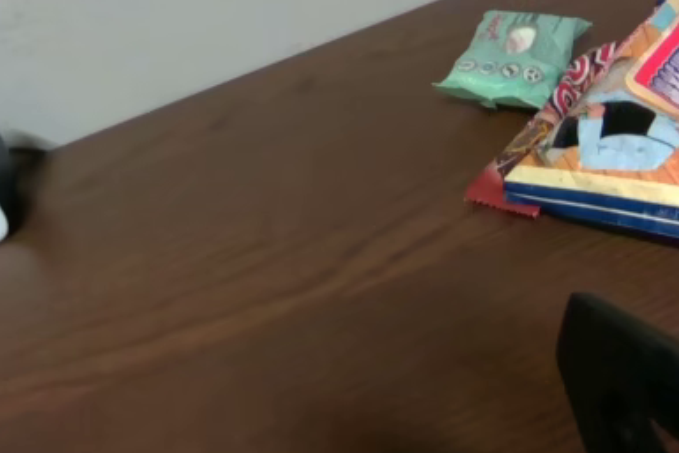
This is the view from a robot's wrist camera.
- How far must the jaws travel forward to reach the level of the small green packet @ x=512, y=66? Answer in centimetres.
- Approximately 32.1 cm.
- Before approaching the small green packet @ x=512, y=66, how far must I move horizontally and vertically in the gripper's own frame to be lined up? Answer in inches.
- Right by 7.0 in, then down by 1.8 in.
